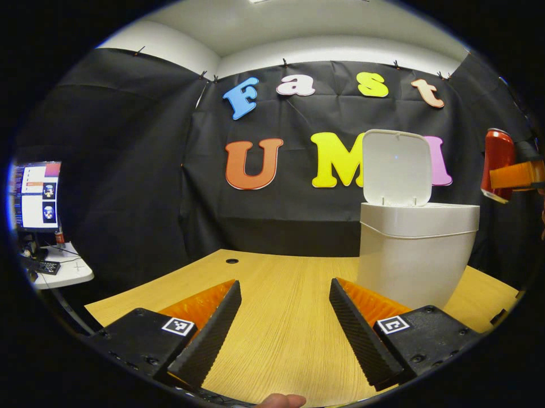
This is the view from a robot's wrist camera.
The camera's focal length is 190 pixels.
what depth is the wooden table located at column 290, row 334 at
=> 25.6 cm.
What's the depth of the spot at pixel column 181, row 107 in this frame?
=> 85.1 cm.
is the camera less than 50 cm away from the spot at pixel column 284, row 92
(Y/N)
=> N.
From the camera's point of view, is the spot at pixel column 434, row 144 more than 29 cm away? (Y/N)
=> Y.
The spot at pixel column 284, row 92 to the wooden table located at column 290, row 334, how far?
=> 114.3 cm.
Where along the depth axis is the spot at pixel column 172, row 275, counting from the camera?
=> 48.5 cm.
